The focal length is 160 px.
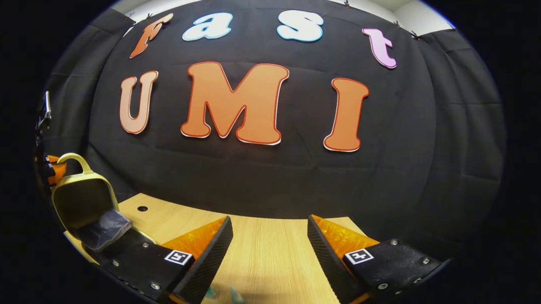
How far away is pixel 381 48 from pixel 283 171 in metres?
0.750

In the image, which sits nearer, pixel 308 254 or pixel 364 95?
pixel 308 254

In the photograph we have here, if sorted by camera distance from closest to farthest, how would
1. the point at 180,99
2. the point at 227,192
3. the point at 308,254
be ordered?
1. the point at 308,254
2. the point at 180,99
3. the point at 227,192

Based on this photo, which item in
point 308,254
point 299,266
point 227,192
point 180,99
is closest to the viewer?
point 299,266

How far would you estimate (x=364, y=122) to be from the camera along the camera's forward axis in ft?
1.677

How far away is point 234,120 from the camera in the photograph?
1.638ft

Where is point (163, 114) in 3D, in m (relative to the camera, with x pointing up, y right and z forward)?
(0.157, -0.404, 0.491)

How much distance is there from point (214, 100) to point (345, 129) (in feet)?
1.536

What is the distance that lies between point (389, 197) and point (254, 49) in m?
0.948

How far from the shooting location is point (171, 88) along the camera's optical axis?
18.53 inches

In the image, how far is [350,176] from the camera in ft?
1.863

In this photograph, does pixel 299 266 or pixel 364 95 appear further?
pixel 364 95

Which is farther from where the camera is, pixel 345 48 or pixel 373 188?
pixel 373 188

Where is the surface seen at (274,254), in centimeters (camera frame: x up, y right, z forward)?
(-37.4, 1.6, 41.5)

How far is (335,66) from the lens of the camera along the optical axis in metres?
0.458

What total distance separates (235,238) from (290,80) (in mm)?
639

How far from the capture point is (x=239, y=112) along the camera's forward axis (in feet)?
1.618

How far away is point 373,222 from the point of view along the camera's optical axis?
2.119 feet

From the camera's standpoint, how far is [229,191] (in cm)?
57.9

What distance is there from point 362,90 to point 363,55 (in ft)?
0.598

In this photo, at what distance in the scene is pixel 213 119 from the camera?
0.498 meters

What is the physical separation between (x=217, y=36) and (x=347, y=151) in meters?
0.709

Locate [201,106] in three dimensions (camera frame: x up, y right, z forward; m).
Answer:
(0.175, -0.234, 0.486)
